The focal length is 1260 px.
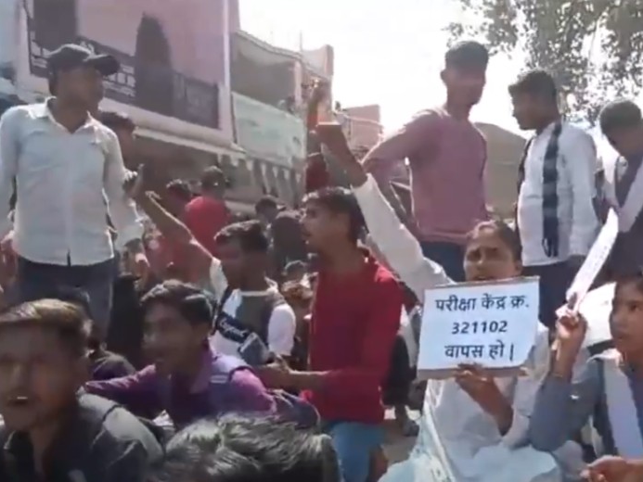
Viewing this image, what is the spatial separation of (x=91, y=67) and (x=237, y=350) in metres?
1.25

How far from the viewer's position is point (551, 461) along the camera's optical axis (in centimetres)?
371

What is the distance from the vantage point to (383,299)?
4283 mm

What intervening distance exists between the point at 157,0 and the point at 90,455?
828 inches

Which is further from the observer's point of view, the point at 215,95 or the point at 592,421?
the point at 215,95

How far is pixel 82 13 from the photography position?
20217 millimetres

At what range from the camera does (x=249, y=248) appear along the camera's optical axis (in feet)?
18.5

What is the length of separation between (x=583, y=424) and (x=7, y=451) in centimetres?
166

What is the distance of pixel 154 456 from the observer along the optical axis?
273 centimetres

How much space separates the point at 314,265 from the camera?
521 cm

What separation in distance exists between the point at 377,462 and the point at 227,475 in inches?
119

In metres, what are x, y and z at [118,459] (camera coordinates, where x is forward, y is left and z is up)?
(2.79, 0.45, -0.48)

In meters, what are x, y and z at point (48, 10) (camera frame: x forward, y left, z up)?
(18.80, 4.07, 3.44)

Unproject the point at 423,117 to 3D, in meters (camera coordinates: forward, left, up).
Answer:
(5.03, -0.41, 0.50)

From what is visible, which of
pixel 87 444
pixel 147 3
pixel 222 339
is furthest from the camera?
pixel 147 3

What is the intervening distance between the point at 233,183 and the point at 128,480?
20.6m

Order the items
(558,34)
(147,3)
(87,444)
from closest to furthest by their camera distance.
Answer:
1. (87,444)
2. (558,34)
3. (147,3)

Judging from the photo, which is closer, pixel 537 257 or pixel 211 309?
pixel 211 309

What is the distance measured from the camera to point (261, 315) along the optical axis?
561cm

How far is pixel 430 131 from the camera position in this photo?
5023mm

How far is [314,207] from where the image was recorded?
4.38m

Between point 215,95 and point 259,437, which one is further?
point 215,95

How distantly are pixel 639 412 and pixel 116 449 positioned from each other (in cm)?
157
